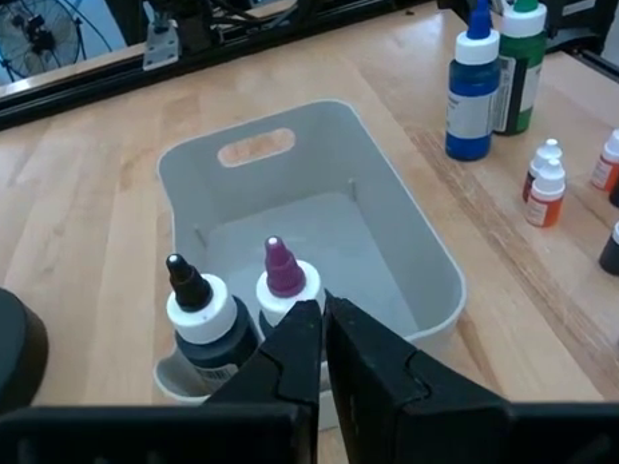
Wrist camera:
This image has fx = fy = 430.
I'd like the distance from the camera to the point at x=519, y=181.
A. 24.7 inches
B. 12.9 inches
B. 12.9 inches
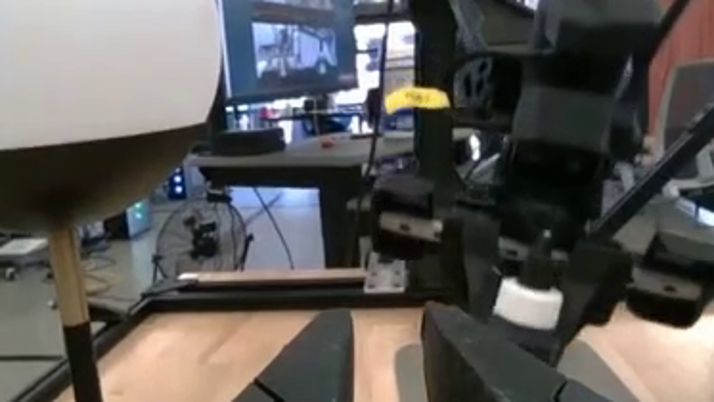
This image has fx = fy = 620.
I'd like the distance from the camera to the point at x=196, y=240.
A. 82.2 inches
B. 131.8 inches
B. 131.8 inches
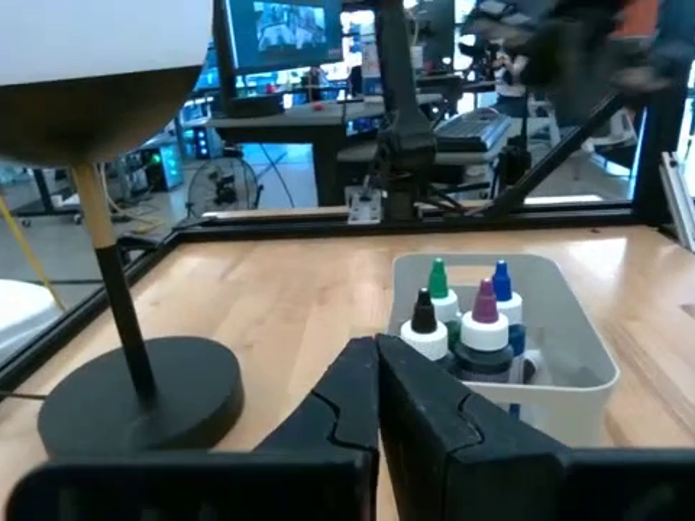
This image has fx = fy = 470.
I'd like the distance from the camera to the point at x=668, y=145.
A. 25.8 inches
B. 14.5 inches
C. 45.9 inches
A. 25.8 inches
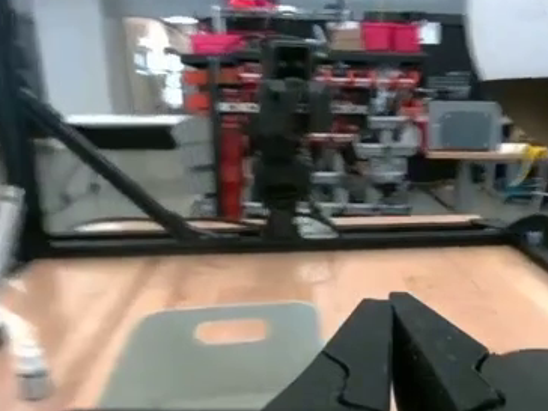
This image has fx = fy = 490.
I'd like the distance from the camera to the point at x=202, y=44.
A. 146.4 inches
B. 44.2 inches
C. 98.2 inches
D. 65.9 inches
C. 98.2 inches
